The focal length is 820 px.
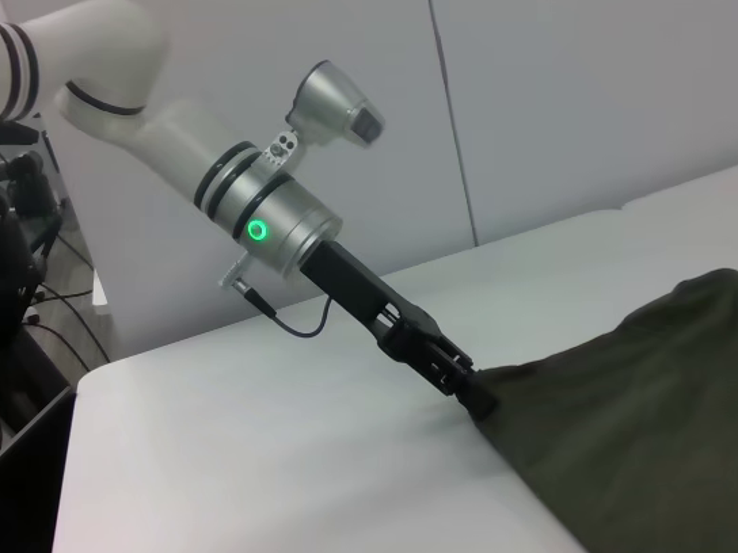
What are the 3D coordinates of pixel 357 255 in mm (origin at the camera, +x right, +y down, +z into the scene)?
(-12, -22, 863)

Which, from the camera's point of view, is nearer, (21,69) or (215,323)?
(21,69)

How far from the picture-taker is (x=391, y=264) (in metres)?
0.88

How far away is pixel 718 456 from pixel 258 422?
12.72 inches

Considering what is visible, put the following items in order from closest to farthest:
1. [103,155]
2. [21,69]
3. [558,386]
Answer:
[21,69], [558,386], [103,155]

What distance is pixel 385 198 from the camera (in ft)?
2.79

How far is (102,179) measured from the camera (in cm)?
77.3

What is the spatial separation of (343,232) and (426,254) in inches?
3.78

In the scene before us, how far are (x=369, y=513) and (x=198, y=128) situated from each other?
25.6cm

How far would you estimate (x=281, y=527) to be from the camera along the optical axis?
49.0 cm

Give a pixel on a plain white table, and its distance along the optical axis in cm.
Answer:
[270,477], 54.4 cm

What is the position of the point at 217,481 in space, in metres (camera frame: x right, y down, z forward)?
(-0.101, 0.138, 0.555)

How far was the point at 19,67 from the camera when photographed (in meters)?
0.43

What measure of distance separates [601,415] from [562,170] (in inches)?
16.96

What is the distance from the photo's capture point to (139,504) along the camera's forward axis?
552 mm

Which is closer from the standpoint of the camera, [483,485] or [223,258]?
[483,485]

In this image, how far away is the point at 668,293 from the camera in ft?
2.16

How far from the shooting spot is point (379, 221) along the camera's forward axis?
2.807 feet
